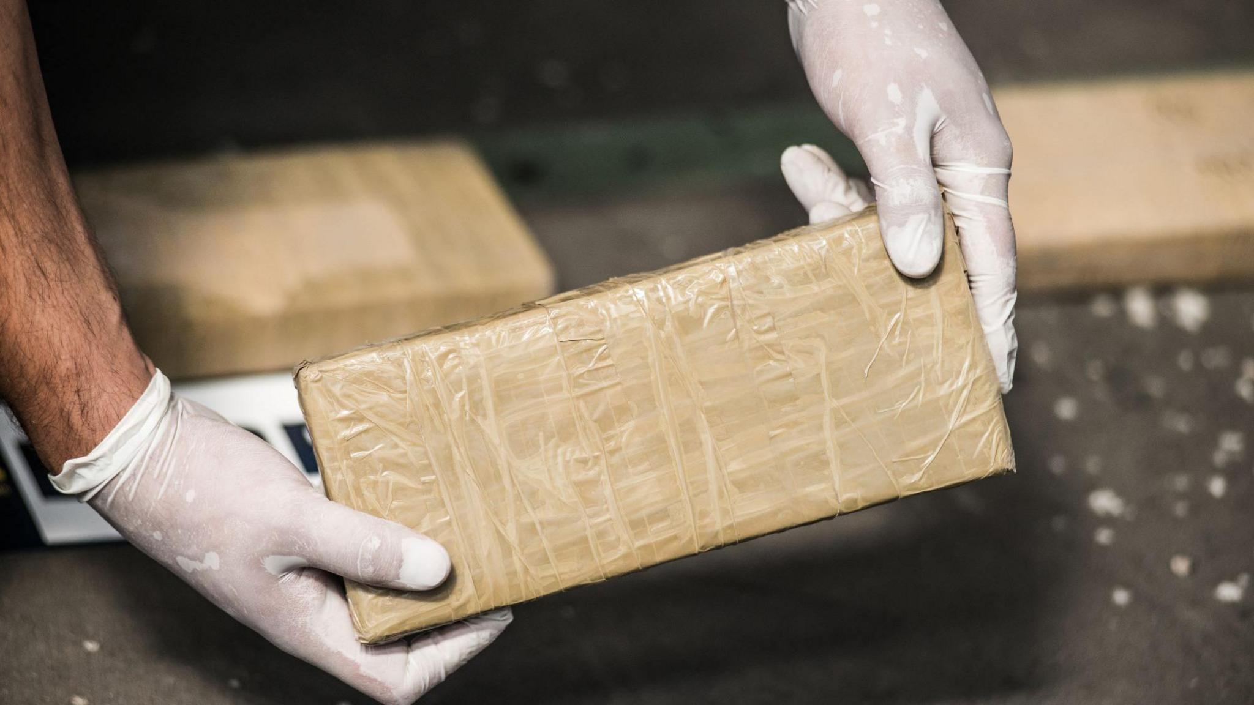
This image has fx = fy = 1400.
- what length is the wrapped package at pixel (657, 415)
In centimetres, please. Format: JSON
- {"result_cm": 24.0}
